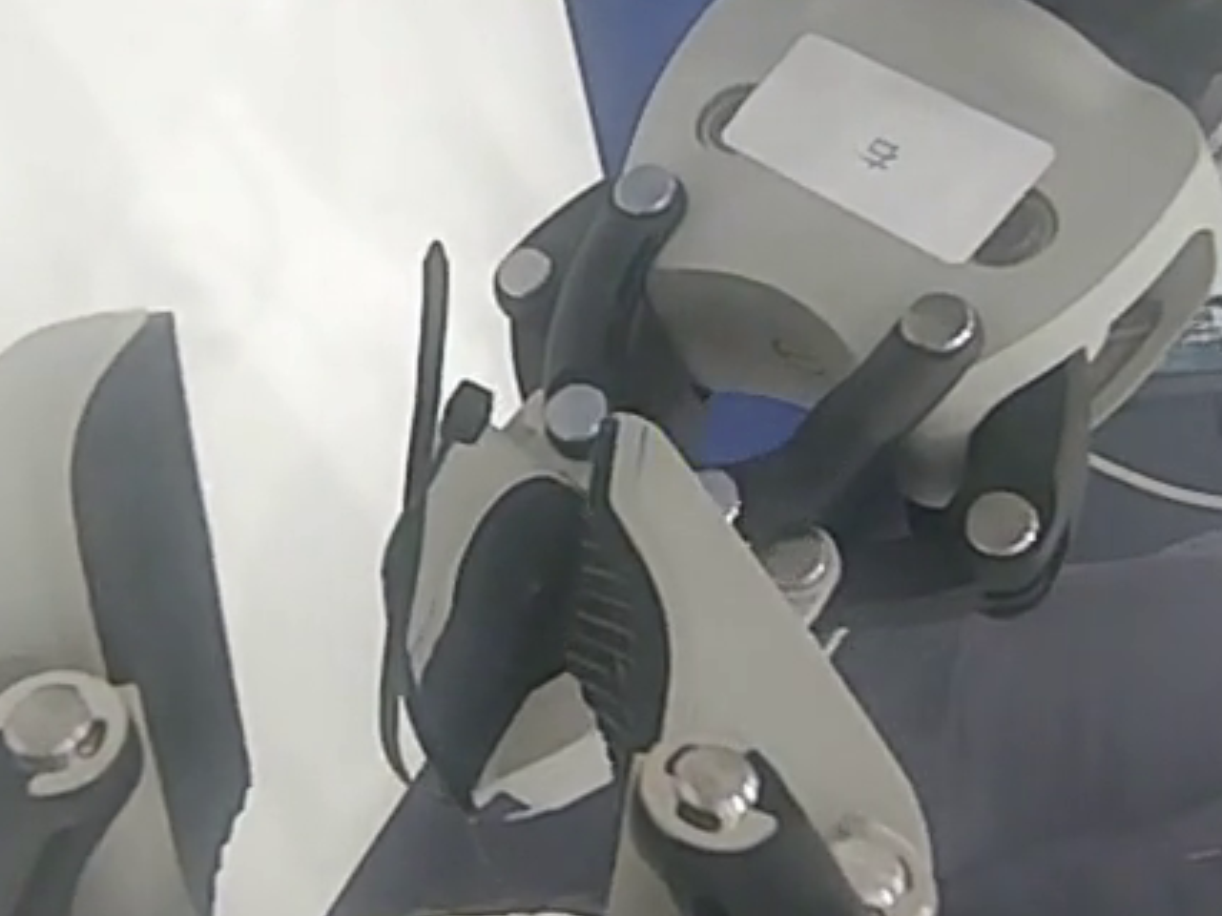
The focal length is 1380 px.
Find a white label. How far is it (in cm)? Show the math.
Location: (848, 124)
Opposite edges: (760, 85), (1011, 211)
Apparent span = √((1011 - 760)² + (211 - 85)²) = 281 px
Actual span ≈ 3.8 cm
Depth = focal length · actual span / apparent span = 1380 · 3.8 / 281 = 18.7 cm
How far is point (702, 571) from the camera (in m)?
0.114
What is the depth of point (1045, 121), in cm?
16.9
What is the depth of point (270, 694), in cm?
41.2
